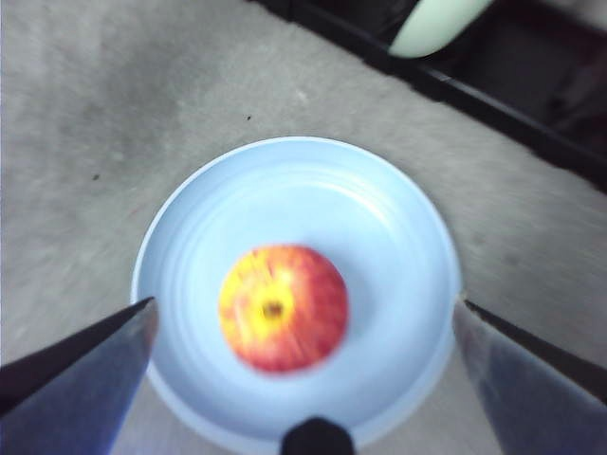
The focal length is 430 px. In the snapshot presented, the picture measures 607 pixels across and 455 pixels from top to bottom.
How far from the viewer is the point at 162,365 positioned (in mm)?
256

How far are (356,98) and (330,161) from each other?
0.069 metres

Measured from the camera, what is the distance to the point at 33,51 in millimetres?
364

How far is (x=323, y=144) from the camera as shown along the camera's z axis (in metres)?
0.296

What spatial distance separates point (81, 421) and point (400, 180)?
0.234m

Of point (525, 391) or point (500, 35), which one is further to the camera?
point (500, 35)

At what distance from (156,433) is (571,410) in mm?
249

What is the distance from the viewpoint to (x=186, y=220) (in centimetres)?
29.1

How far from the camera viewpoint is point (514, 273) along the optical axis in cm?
28.6

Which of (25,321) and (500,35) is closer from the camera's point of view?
(25,321)

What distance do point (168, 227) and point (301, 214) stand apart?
0.298ft

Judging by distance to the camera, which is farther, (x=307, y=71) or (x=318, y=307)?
(x=307, y=71)

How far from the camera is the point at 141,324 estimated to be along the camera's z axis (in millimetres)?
113

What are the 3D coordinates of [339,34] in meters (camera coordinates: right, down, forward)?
(0.022, -0.152, 0.340)

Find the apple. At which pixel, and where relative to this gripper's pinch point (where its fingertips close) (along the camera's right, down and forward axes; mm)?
[283, 307], offset (-14, 15, 81)

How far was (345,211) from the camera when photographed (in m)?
0.307

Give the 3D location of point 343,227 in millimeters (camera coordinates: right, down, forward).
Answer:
(23, 1, 303)

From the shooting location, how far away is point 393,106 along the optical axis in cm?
33.4
